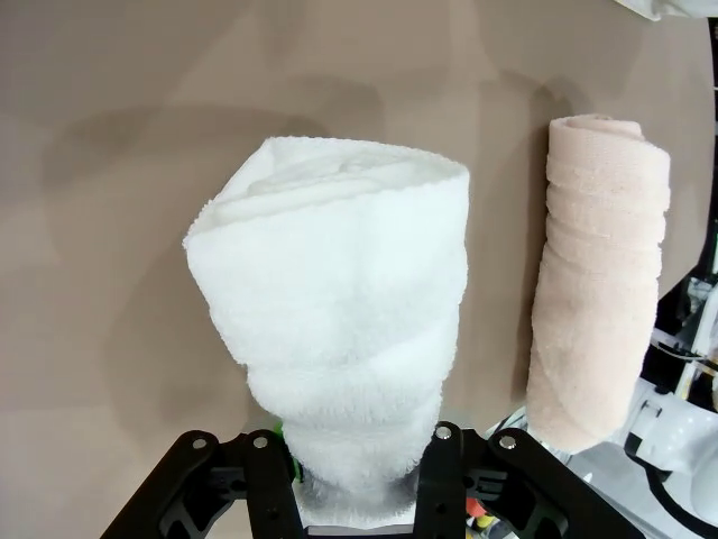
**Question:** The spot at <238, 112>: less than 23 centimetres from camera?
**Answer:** Yes

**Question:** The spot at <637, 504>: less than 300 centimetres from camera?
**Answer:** Yes

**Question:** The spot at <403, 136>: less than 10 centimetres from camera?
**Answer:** No

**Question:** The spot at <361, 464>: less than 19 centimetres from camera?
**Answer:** Yes

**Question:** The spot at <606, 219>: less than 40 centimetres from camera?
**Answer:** Yes

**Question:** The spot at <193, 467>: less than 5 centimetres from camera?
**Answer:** No

